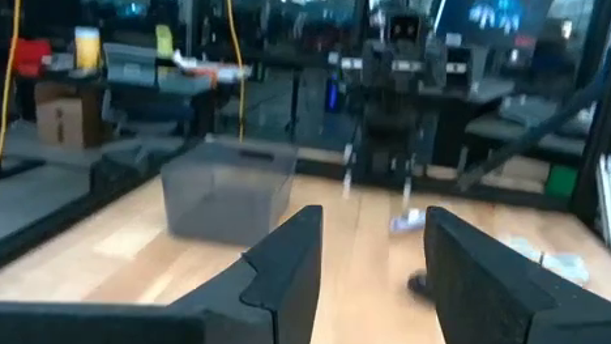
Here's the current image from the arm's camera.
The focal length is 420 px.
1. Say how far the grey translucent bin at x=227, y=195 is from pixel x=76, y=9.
11.3 feet
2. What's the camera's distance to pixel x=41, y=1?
10.3 feet
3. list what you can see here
Black gripper fingers, a grey translucent bin, a light wood surface with a small dark object and some whitish items, a cardboard box, hanging yellow cords, and a cluttered workspace behind.
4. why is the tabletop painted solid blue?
it isn't, it's a light wood color
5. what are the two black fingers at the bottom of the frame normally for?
gripping and picking up objects
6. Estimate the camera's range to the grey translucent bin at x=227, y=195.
1.7 feet
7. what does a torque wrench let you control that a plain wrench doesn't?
how tight the fastener gets
